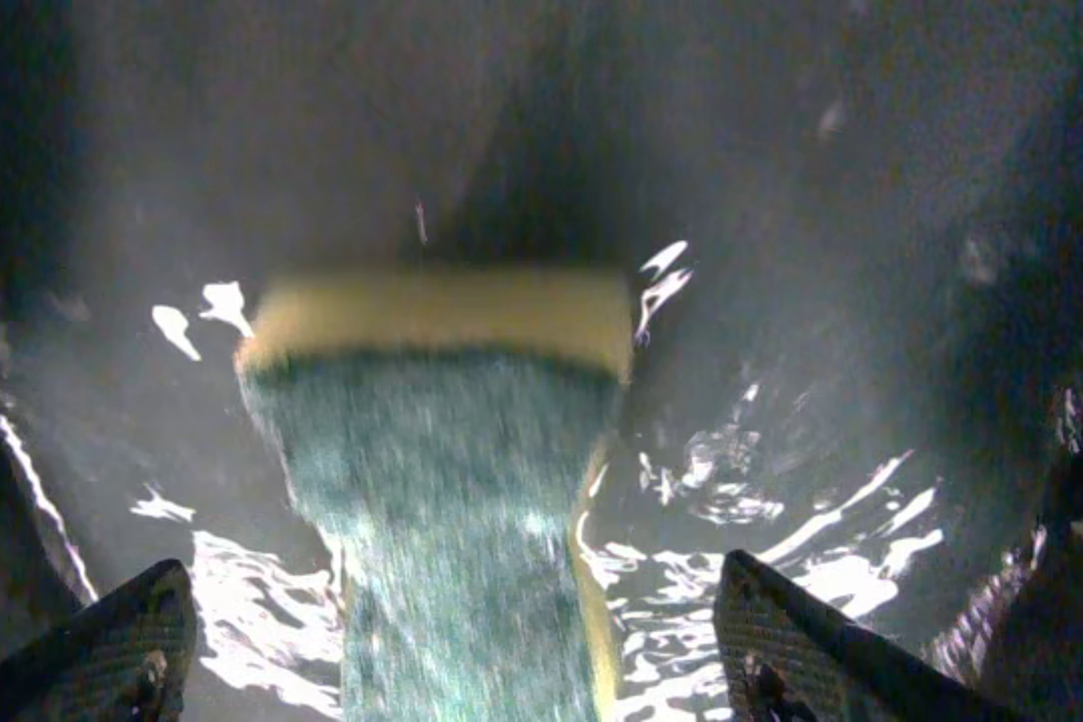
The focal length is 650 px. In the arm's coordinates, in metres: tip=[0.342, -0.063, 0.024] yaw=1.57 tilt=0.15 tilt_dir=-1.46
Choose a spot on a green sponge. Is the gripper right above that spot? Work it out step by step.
Green sponge: pixel (440, 482)
Going straight down, the gripper lands at: (461, 554)
Offset right in the image ~ -0.003 m
Offset up in the image ~ 0.013 m
Image right, in the arm's axes = (cos(yaw), sin(yaw)) = (cos(1.57), sin(1.57)) = (0.001, 1.000)
Image up, in the arm's axes = (-sin(yaw), cos(yaw)) = (-1.000, 0.001)
Move = offset right * image right + offset up * image up = -0.003 * (0.001, 1.000) + 0.013 * (-1.000, 0.001) = (-0.013, -0.003) m
Goal = tip + move = (0.342, -0.063) + (-0.013, -0.003) = (0.329, -0.066) m
Distance to move = sqrt((-0.013)**2 + (-0.003)**2) = 0.013 m
Lined up (within 0.02 m)? 0.013 < 0.02, so yes
